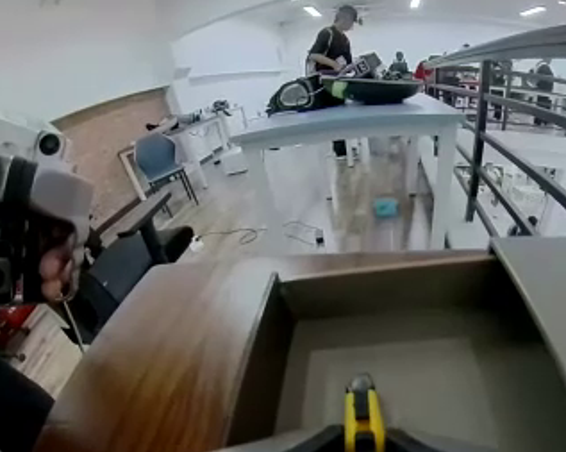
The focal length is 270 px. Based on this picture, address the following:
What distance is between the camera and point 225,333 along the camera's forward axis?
19.1 centimetres

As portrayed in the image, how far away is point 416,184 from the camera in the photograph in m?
2.38

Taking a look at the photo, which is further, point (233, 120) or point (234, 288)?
point (233, 120)

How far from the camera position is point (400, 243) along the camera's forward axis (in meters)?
1.63

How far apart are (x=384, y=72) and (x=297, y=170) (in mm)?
2317

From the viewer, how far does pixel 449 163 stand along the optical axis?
89.5 cm

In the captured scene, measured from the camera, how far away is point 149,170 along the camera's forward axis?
305.9 cm

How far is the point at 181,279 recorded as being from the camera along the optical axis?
0.28 m

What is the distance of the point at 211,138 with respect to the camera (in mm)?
5455

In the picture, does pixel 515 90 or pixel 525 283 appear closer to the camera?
pixel 525 283

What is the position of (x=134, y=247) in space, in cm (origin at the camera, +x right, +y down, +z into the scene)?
(-65.9, 6.8, 121.3)

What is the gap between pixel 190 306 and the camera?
0.23 meters

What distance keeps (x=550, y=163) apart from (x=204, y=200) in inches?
191.19

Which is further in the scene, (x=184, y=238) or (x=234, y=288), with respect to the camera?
(x=184, y=238)

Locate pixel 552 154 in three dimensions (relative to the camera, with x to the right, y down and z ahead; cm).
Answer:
(372.9, -136.9, 275.6)

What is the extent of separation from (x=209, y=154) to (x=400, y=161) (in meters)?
3.69

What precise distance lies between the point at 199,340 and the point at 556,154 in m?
4.84
